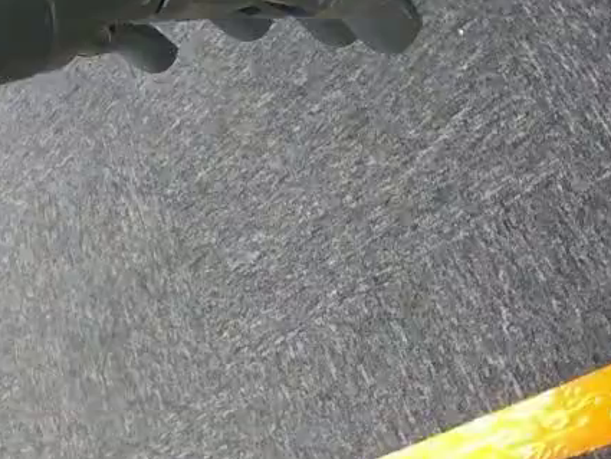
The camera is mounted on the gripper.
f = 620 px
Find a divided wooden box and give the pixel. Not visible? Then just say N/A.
N/A
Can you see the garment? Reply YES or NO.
NO
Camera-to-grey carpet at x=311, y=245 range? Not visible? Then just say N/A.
713 millimeters
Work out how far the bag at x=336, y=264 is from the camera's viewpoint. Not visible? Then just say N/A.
N/A
